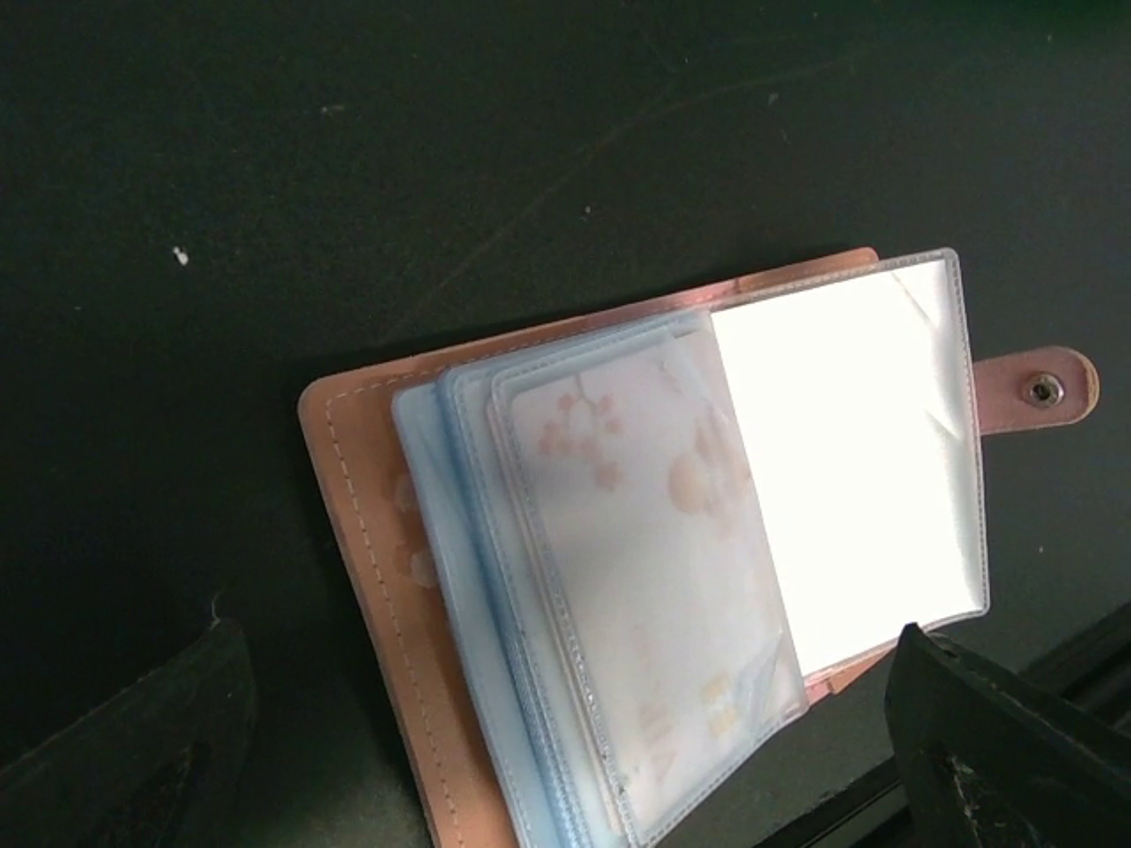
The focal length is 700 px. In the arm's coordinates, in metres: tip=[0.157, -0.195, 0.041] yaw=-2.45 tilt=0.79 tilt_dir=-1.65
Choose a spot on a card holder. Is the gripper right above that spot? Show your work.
Card holder: pixel (654, 548)
Where the gripper would land: (491, 639)
Offset right in the image ≈ 0.034 m
Offset up in the image ≈ 0.013 m
Image right, in the arm's axes = (cos(yaw), sin(yaw)) = (cos(-2.45), sin(-2.45)) = (-0.770, -0.638)
Image up, in the arm's axes = (-sin(yaw), cos(yaw)) = (0.638, -0.770)
Move = offset right × image right + offset up × image up = 0.034 × (-0.770, -0.638) + 0.013 × (0.638, -0.770) = (-0.018, -0.032) m
Target = tip + move = (0.157, -0.195) + (-0.018, -0.032) = (0.139, -0.227) m
Distance to move = √((-0.018)² + (-0.032)²) = 0.037 m
Lined up (within 0.02 m)? 0.037 ≥ 0.02, so no
